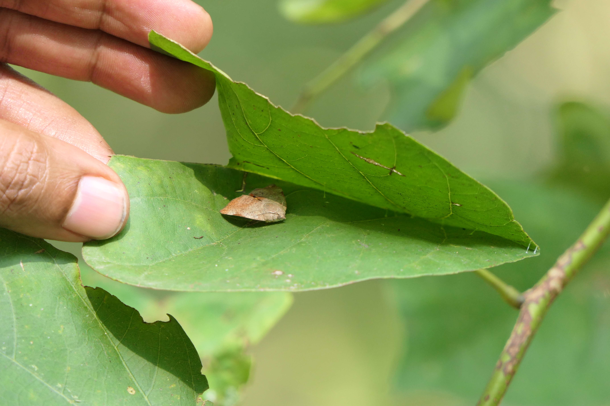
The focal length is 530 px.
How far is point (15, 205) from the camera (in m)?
0.12
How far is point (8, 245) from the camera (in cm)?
12.4
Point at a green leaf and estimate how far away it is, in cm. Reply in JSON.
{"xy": [272, 250], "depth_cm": 12.0}
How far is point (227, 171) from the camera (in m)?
0.14
